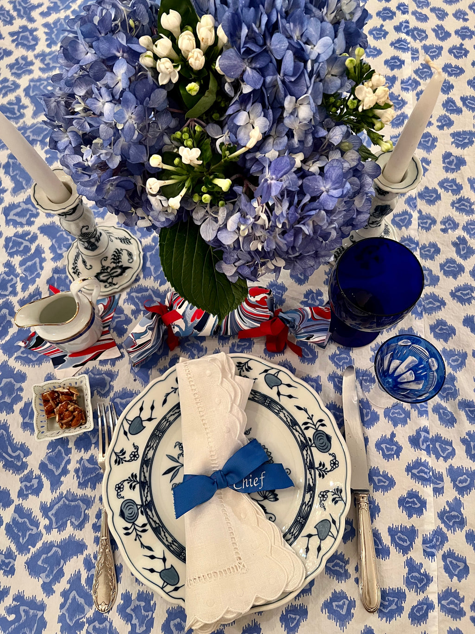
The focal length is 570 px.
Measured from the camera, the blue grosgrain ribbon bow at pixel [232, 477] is 53.1 cm away.
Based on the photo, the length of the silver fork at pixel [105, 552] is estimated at 19.7 cm.
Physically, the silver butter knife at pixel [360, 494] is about 23.8 cm in length.
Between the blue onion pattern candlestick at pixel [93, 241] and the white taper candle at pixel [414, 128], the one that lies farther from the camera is the blue onion pattern candlestick.
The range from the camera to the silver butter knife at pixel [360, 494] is 55.8 cm.
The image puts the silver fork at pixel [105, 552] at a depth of 55.5 cm.
